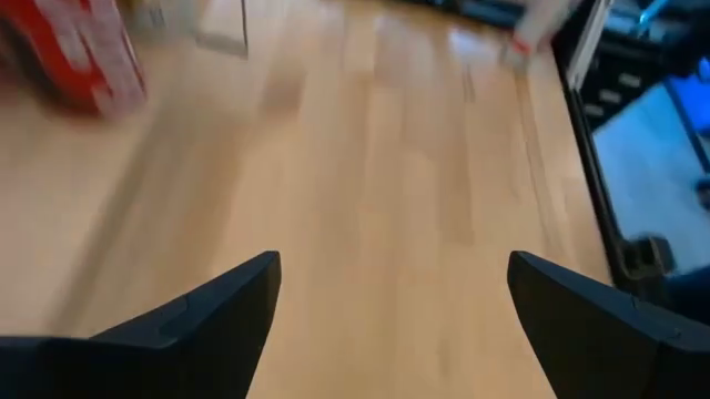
From the tips of the fingers, how far forward along the approach axis is the red cola can @ x=64, y=42?
(A) 3.7 in
(B) 16.9 in
(C) 7.9 in
(D) 1.8 in
Answer: A
alignment move for the red cola can @ x=64, y=42?
(A) right: 6.1 in and down: 2.8 in
(B) left: 6.1 in and up: 2.8 in
(C) left: 6.1 in and down: 2.8 in
(D) right: 6.1 in and up: 2.8 in
Answer: B
